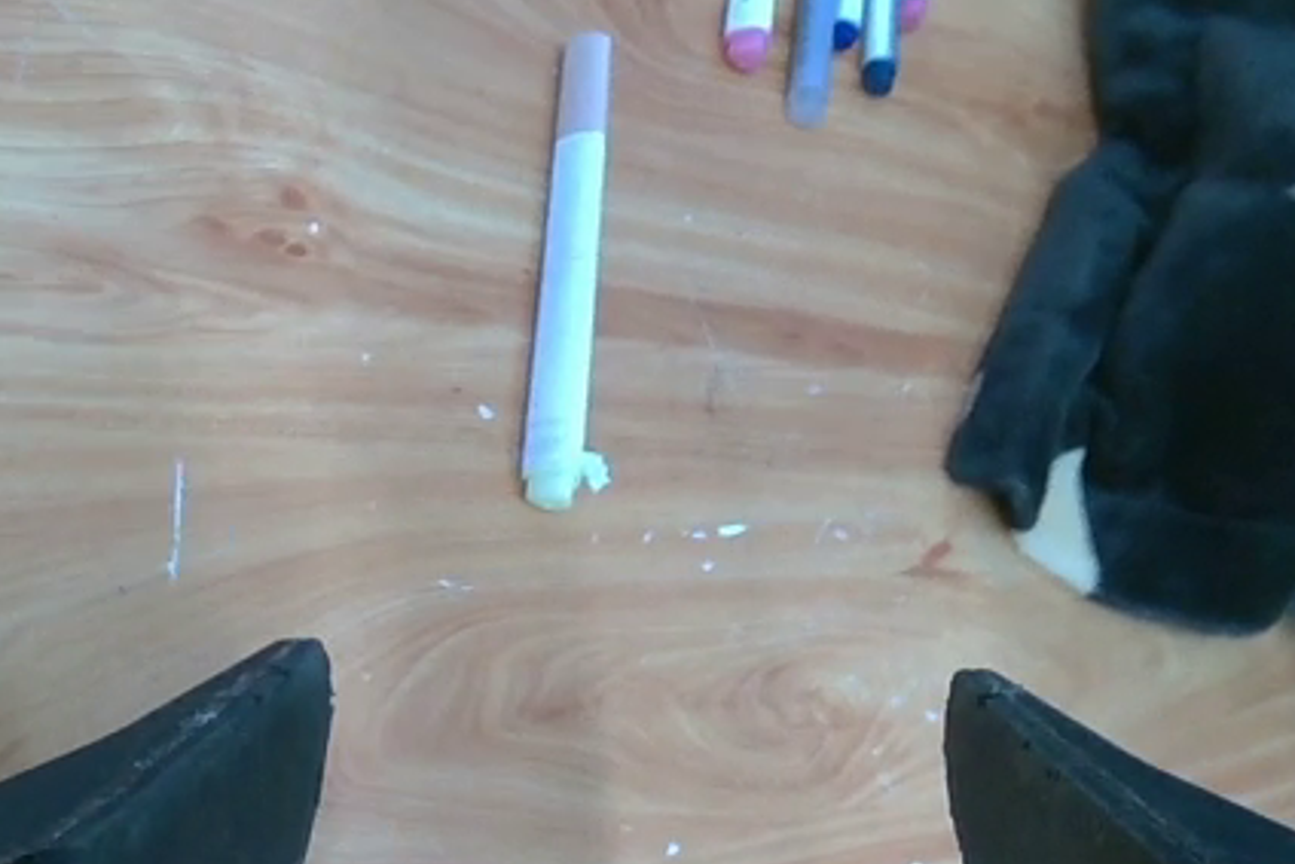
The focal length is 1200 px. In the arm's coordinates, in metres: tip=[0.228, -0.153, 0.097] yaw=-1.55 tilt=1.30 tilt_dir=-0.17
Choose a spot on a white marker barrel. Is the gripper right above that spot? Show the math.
White marker barrel: at (554, 465)
Where the gripper would land: (346, 775)
Offset right in the picture: about 0.033 m
Offset up in the picture: about 0.067 m
Picture right, in the arm's axes = (cos(yaw), sin(yaw)) = (cos(-1.55), sin(-1.55)) = (0.021, -1.000)
Picture up, in the arm's axes = (-sin(yaw), cos(yaw)) = (1.000, 0.021)
Move = offset right * picture right + offset up * picture up = 0.033 * (0.021, -1.000) + 0.067 * (1.000, 0.021) = (0.068, -0.032) m
New position = tip + move = (0.228, -0.153) + (0.068, -0.032) = (0.296, -0.185) m
Distance to move = sqrt(0.068^2 + (-0.032)^2) = 0.075 m
Lined up (within 0.02 m)? 0.075 >= 0.02, so no
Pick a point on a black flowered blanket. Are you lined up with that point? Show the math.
Black flowered blanket: at (1287, 373)
Where the gripper would land: (346, 775)
Offset right in the picture: about 0.252 m
Offset up in the picture: about 0.141 m
Picture right, in the arm's axes = (cos(yaw), sin(yaw)) = (cos(-1.55), sin(-1.55)) = (0.021, -1.000)
Picture up, in the arm's axes = (-sin(yaw), cos(yaw)) = (1.000, 0.021)
Move = offset right * picture right + offset up * picture up = 0.252 * (0.021, -1.000) + 0.141 * (1.000, 0.021) = (0.146, -0.249) m
New position = tip + move = (0.228, -0.153) + (0.146, -0.249) = (0.374, -0.402) m
Distance to move = sqrt(0.146^2 + (-0.249)^2) = 0.289 m
Lined up (within 0.02 m)? 0.289 >= 0.02, so no
